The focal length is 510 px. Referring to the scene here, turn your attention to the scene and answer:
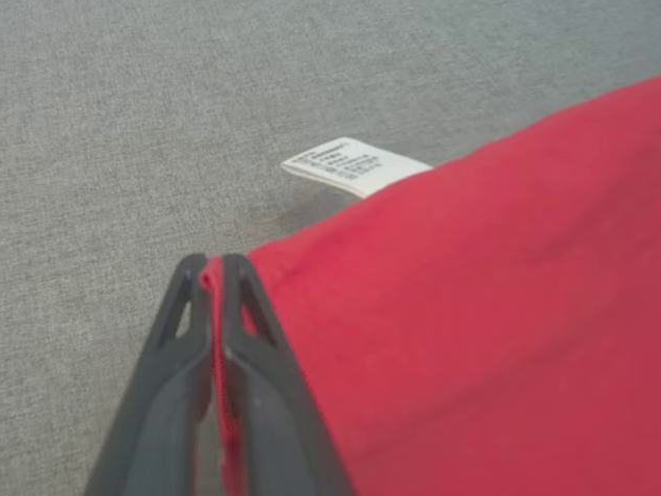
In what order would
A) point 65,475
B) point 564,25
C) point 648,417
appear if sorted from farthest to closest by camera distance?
1. point 564,25
2. point 648,417
3. point 65,475

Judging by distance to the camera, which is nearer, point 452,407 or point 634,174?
point 452,407

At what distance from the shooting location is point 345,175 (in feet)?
0.527

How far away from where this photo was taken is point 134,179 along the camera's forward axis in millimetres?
177

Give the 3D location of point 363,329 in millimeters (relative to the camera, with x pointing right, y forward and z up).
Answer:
(8, 142, -21)

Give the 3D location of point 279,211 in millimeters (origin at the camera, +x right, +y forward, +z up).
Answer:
(-18, 181, 12)

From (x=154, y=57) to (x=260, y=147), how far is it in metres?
0.067

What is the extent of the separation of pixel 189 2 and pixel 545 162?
170 mm

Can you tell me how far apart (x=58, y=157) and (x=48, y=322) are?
0.064 metres

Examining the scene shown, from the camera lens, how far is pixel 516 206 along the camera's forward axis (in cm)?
15.9

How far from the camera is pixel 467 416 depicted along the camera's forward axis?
0.144 m

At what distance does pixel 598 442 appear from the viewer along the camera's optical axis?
151 mm

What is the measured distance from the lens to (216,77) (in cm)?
20.7

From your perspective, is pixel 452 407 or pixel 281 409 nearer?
pixel 281 409

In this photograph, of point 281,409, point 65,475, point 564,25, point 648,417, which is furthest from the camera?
point 564,25

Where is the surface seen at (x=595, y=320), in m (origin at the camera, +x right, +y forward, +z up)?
(0.072, 0.161, -0.020)

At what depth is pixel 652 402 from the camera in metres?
0.158

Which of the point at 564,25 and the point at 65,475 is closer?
the point at 65,475

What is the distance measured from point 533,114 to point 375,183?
102 millimetres

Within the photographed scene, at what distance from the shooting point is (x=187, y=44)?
21.5cm

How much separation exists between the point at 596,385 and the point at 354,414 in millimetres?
68

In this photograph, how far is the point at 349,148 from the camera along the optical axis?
6.85 inches

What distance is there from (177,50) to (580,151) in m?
0.157
